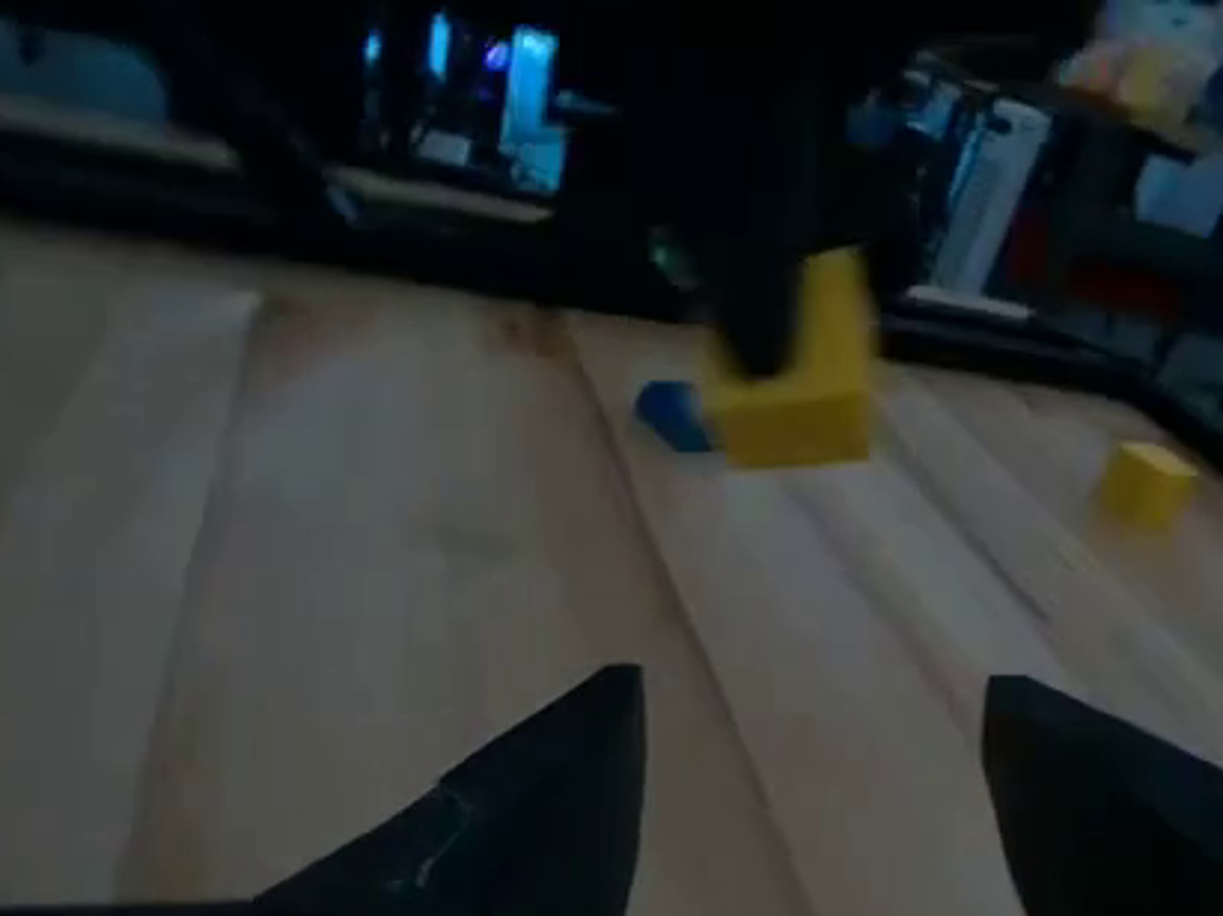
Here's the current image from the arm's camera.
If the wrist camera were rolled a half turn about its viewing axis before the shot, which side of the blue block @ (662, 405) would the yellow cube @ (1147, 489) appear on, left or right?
Left
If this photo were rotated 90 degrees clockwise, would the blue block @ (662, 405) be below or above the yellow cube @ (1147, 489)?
Above
